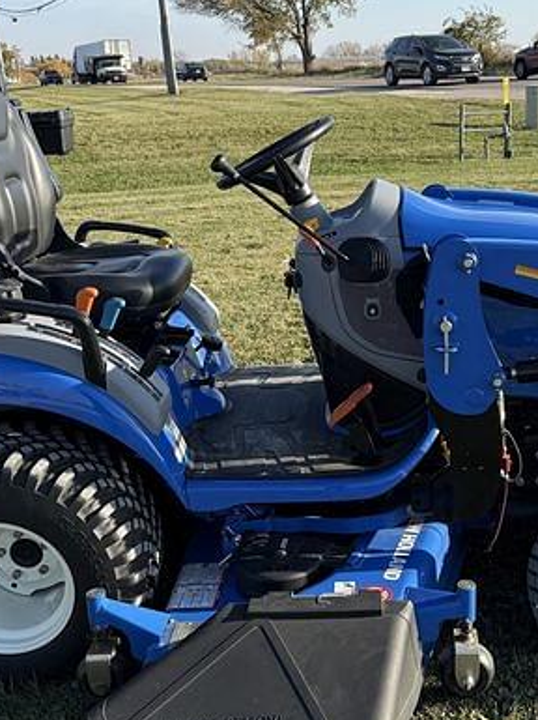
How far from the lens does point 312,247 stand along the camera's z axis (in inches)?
116

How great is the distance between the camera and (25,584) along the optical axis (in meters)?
3.05

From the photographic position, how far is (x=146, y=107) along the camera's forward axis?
85.2ft

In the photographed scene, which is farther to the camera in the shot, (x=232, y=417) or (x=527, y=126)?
(x=527, y=126)

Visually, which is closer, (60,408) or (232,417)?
(60,408)

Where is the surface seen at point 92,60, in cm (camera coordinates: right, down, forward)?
(-978, -1671, 5856)

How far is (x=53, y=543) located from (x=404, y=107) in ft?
63.0

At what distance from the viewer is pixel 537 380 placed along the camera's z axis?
2.79 m

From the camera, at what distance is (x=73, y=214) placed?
443 inches

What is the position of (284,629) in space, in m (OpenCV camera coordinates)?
(0.04, 0.65, 2.49)

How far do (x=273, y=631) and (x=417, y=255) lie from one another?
3.54 ft

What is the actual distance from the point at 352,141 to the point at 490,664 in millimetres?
15118

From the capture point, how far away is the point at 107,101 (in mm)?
30789

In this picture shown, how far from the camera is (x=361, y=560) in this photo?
109 inches

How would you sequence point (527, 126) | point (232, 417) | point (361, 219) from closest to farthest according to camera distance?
point (361, 219) < point (232, 417) < point (527, 126)

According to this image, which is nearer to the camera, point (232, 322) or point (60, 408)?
point (60, 408)

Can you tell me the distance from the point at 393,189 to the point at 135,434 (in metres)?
1.00

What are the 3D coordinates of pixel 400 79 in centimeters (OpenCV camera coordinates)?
(403, -856, 3114)

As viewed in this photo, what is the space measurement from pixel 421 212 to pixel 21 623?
1.64 metres

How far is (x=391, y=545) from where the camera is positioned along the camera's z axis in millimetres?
2812

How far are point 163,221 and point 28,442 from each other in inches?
288

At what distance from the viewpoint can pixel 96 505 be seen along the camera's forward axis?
9.34 feet

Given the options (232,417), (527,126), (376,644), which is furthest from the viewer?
(527,126)
